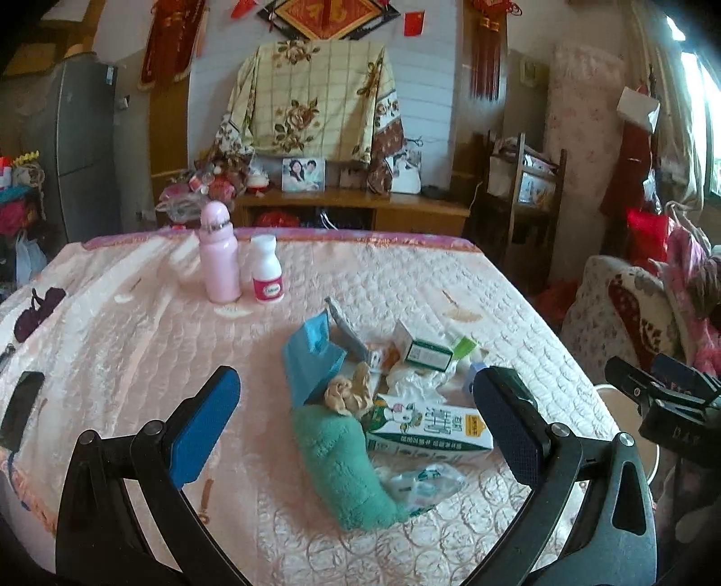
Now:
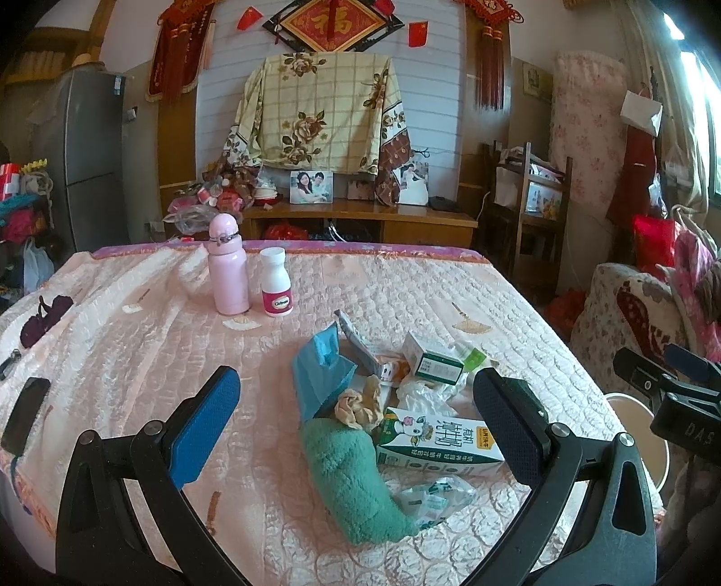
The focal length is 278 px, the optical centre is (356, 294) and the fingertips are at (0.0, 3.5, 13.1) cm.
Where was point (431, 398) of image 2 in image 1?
[420, 385]
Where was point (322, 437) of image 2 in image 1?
[312, 423]
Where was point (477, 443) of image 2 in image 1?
[466, 430]
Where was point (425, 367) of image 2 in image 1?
[414, 354]
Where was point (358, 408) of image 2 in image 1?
[348, 394]
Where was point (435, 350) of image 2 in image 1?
[425, 337]
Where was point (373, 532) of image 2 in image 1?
[363, 518]
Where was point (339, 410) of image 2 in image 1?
[329, 397]
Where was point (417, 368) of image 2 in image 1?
[406, 356]
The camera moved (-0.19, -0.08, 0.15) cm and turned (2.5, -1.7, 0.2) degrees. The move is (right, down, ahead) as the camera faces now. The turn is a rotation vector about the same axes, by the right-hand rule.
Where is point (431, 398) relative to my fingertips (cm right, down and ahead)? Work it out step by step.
In image 1: (420, 385)
Lens distortion: small
Corrected for the turn = (420, 385) rotated by (-2.5, 1.7, -0.2) degrees = (430, 399)
Disparity in x = 430 − 431 = -1 px, too small to triangulate
Depth by eye ≈ 26.4 cm
Right of the camera ≈ 7.6 cm
Down from the camera ≈ 10.7 cm
Offset = (right, down, depth) − fingertips = (7.6, 10.7, 26.4) − (0.0, 3.5, 13.1) = (7.6, 7.2, 13.3) cm
If I closed now, would that point be between the fingertips? no
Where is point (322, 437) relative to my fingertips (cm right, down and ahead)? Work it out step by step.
In image 1: (312, 423)
Lens distortion: too large to triangulate
Depth by eye ≈ 20.6 cm
Right of the camera ≈ -2.8 cm
Down from the camera ≈ 11.7 cm
Offset = (right, down, depth) − fingertips = (-2.8, 11.7, 20.6) − (0.0, 3.5, 13.1) = (-2.8, 8.2, 7.5) cm
If I closed now, would that point be between the fingertips? no
